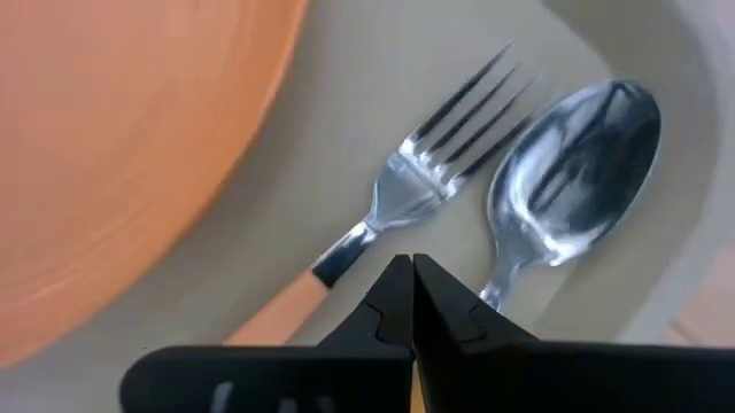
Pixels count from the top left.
How far away does the fork at (427,182) sit from the point where this was shot, in cm?
12.2 centimeters.
The spoon at (574,145) is how far from the camera, in cm?
11.8 centimeters.
From where this photo was taken, how far away is pixel (67,220), in cm?
11.7 centimeters.
How far off is pixel (26,359) from whoever took this picture, in cm?
11.5 centimeters.
How far does pixel (417,199) lie from the point of view of this shot, in cm?
12.2 centimeters.
